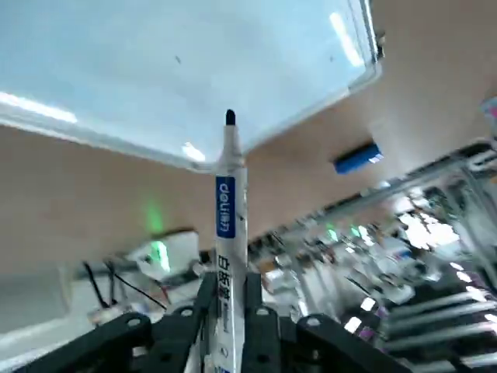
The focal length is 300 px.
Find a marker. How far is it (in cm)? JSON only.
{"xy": [231, 171], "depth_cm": 13.4}
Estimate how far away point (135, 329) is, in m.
0.099
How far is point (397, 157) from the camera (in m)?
0.902
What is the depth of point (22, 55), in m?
0.203
